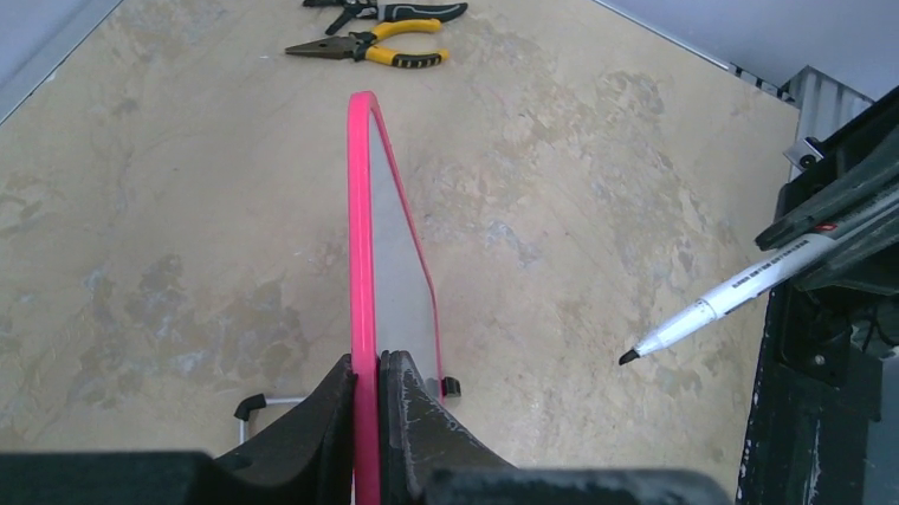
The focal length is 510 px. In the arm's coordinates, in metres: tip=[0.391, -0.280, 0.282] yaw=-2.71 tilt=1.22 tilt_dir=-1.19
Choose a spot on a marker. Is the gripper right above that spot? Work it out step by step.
Marker: pixel (809, 246)
Where the gripper would land: (377, 361)
Gap right in the picture ≈ 0.136 m
Gap up in the picture ≈ 0.037 m
Picture right, in the arm's axes = (cos(yaw), sin(yaw)) = (cos(-2.71), sin(-2.71)) = (-0.908, -0.418)
Picture up, in the arm's axes = (-sin(yaw), cos(yaw)) = (0.418, -0.908)
Move = gap right × picture right + gap up × picture up = 0.136 × (-0.908, -0.418) + 0.037 × (0.418, -0.908) = (-0.108, -0.090) m
Target = tip + move = (0.391, -0.280) + (-0.108, -0.090) = (0.283, -0.370) m
Length of the move = √((-0.108)² + (-0.090)²) = 0.141 m
Lined up (within 0.02 m)? 0.141 ≥ 0.02, so no
